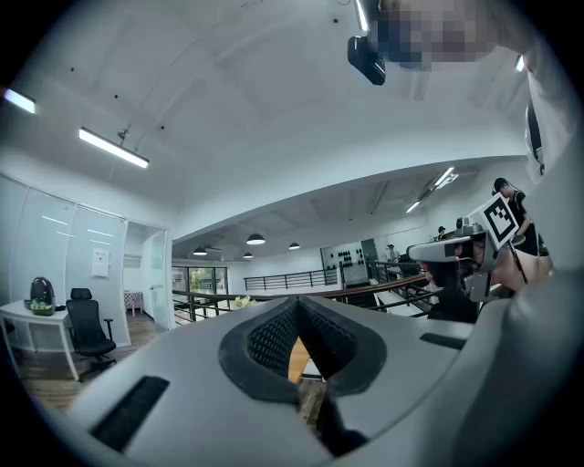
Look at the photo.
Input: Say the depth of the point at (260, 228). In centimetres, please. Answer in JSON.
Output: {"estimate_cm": 707.0}
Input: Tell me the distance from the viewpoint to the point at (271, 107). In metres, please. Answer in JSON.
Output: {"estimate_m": 1.810}
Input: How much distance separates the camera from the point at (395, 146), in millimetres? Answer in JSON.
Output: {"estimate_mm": 1316}
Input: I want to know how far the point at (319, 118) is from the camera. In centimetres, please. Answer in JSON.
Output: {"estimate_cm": 182.3}
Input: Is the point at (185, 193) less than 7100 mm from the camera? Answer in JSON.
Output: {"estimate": true}
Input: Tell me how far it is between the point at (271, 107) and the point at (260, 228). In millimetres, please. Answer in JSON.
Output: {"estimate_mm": 5746}
